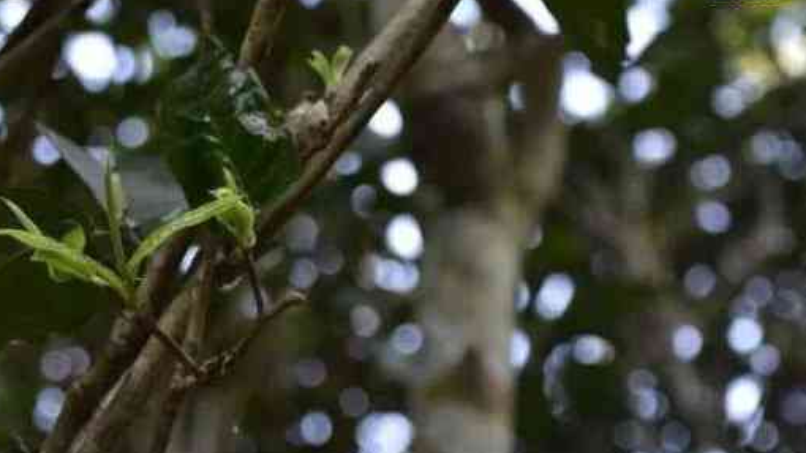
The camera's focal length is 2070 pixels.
**How far does the camera sit from the pale green sprout located at x=128, y=270, in inches?**
The pale green sprout located at x=128, y=270 sits about 22.4 inches away.

**In the actual world, the thin twig located at x=245, y=343 is how far from the pale green sprout located at x=128, y=270, in inches?**
Straight line: 1.5 inches.

**What's the depth to the thin twig located at x=245, y=343, in inches?**
Depth: 22.6 inches.

**Guess how far the surface at x=425, y=16 is from the lens. Report lengths in inches.**
I'd say 25.3 inches.

**Give me the range from the camera to the surface at x=214, y=62. Report lengths in inches.**
It's 24.2 inches away.

**How far is the surface at x=263, y=204 located from the surface at x=16, y=321, in inches?**
Just about 5.1 inches.

